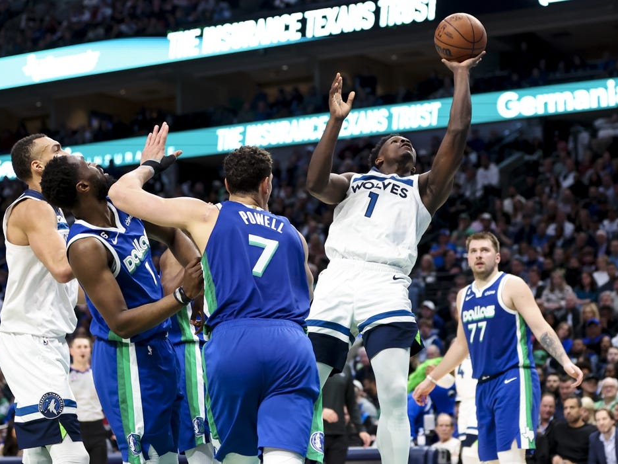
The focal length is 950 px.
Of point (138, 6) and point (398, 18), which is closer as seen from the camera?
point (398, 18)

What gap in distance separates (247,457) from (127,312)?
85cm

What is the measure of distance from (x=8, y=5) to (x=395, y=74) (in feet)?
40.1

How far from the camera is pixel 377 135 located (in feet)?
70.1

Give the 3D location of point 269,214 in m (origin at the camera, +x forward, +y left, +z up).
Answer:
(4.36, 0.18, 0.08)

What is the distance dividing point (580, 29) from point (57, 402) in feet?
71.1

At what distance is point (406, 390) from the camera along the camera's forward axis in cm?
533

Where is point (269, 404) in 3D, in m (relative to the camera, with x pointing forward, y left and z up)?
(4.14, 0.17, -0.75)

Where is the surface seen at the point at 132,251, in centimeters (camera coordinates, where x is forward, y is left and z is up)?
(454, 84, -9)

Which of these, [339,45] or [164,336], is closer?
[164,336]

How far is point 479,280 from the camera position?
24.1ft

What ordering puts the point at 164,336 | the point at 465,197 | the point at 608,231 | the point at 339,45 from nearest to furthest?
the point at 164,336
the point at 608,231
the point at 465,197
the point at 339,45

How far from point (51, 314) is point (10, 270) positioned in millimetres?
332

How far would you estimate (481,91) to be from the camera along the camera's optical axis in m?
20.0

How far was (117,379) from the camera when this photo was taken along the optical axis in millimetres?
4523

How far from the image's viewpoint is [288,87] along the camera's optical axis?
29060 millimetres

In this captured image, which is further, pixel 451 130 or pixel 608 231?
pixel 608 231

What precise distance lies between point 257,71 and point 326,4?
684 centimetres

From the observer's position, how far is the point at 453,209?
1845 cm

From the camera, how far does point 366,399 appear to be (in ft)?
39.9

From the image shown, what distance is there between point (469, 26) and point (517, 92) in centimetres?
1443

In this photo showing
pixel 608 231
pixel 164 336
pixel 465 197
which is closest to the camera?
pixel 164 336

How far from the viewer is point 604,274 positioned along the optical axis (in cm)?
1439
